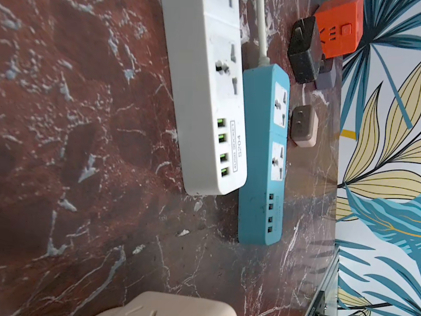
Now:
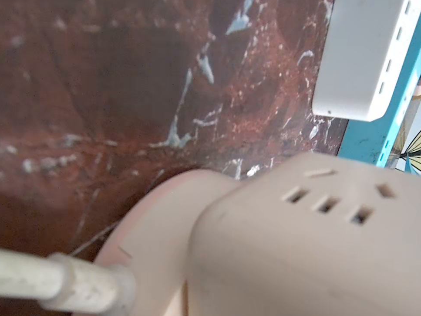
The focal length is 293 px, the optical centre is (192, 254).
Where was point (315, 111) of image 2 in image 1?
[190, 194]
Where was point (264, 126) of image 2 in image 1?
[137, 218]
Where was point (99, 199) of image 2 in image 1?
[0, 300]
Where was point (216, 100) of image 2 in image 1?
[83, 218]
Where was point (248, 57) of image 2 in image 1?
[104, 186]
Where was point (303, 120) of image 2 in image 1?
[181, 202]
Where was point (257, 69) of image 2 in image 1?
[116, 190]
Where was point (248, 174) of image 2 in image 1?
[135, 252]
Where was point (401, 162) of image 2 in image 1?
[343, 191]
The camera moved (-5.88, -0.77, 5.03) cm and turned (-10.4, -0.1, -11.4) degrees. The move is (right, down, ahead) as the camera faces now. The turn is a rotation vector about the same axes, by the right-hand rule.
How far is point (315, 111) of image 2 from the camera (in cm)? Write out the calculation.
In image 1: (190, 194)
Lens distortion: small, but non-square pixels can throw off triangulation
Estimated depth ≈ 16.7 cm
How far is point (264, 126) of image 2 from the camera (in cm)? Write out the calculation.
In image 1: (137, 218)
Lens distortion: small, but non-square pixels can throw off triangulation
Estimated depth ≈ 13.0 cm
